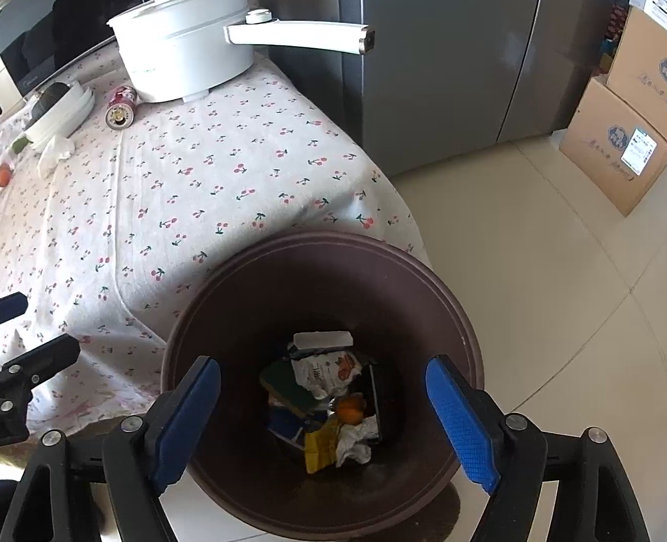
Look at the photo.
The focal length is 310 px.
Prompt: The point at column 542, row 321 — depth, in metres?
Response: About 0.514 metres.

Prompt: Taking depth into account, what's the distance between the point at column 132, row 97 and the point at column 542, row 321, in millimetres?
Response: Straight line: 839 millimetres.

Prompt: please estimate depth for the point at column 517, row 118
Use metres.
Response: Around 0.637 metres.

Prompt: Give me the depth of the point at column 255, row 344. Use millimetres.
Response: I'd estimate 371 millimetres.

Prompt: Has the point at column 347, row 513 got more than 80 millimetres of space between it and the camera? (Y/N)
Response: Y.

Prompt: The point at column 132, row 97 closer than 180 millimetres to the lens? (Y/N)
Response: N.

